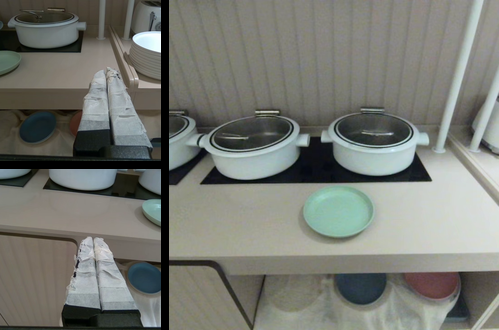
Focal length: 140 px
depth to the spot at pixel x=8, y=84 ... 0.467 meters
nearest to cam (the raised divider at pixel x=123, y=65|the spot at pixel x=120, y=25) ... The raised divider at pixel x=123, y=65
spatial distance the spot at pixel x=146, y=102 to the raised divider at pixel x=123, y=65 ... 0.147 meters
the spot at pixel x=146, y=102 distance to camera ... 0.450 meters
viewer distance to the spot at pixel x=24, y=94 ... 0.456 meters
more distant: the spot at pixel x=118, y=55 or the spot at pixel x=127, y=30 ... The spot at pixel x=127, y=30
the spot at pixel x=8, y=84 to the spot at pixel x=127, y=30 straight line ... 0.638 meters
